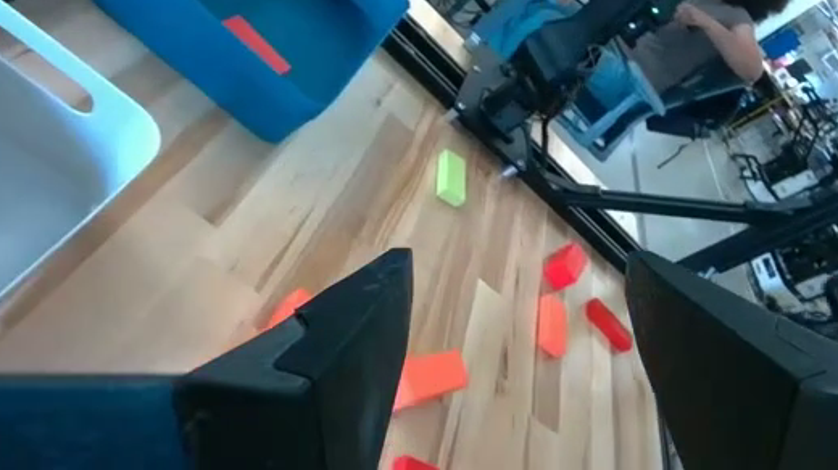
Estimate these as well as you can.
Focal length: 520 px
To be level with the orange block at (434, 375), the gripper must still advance 0.215 meters.
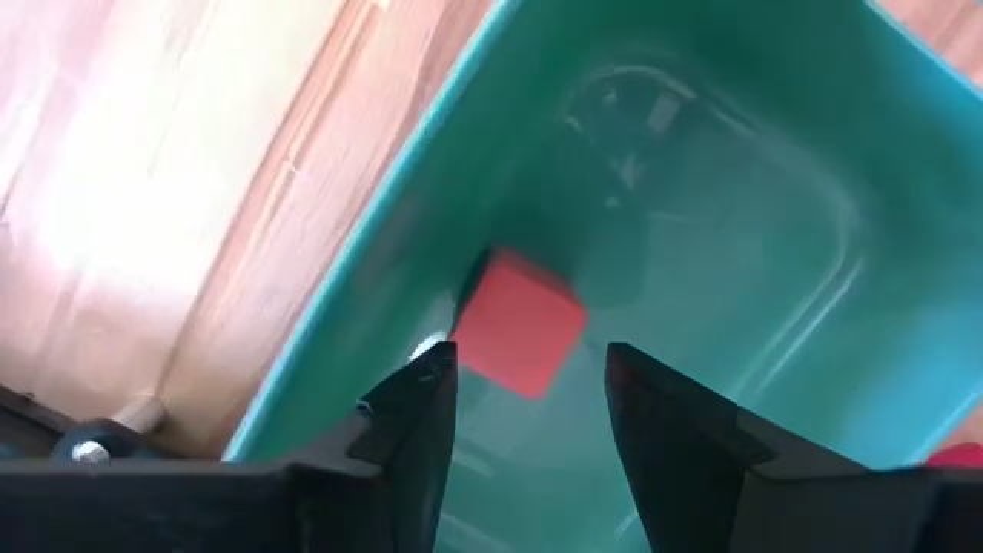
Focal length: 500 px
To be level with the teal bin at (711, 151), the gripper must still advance 0.060 meters.
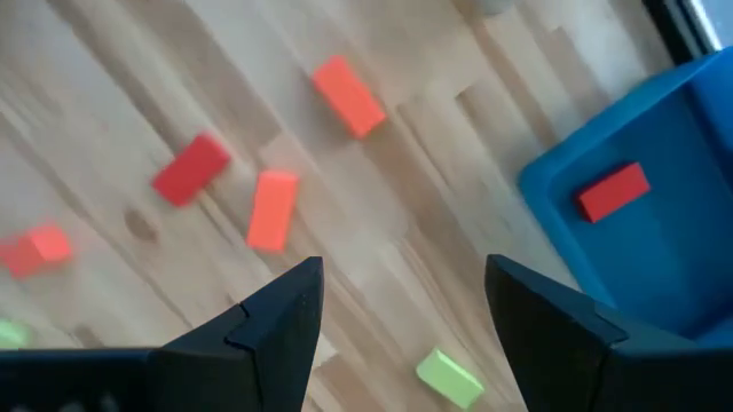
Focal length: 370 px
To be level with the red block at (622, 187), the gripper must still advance 0.225 meters.
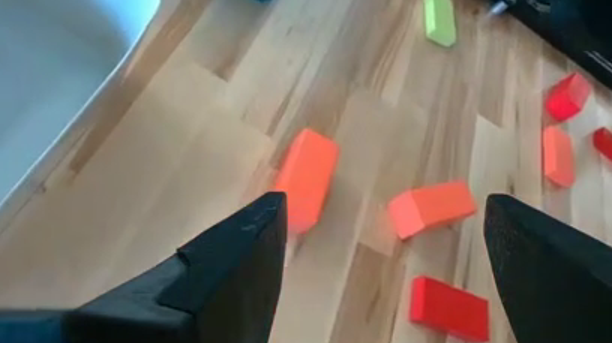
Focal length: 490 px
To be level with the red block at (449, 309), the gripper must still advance 0.184 meters.
